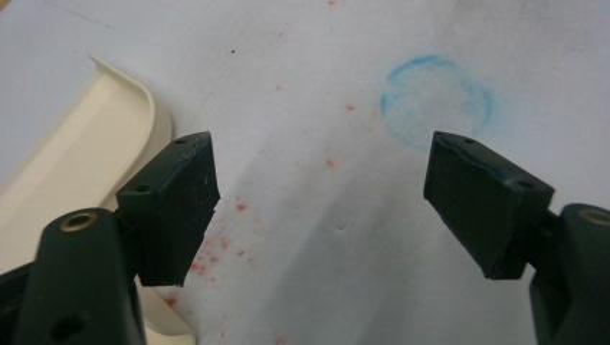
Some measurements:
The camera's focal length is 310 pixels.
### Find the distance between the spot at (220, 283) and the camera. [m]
0.135 m

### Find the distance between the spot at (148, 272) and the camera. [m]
0.080 m

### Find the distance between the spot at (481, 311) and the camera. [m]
0.106 m

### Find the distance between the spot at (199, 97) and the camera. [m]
0.179 m

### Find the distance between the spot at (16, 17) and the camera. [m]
0.278 m

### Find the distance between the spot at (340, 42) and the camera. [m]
0.165 m

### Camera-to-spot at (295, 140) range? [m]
0.151 m

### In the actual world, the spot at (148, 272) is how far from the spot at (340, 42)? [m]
0.140 m

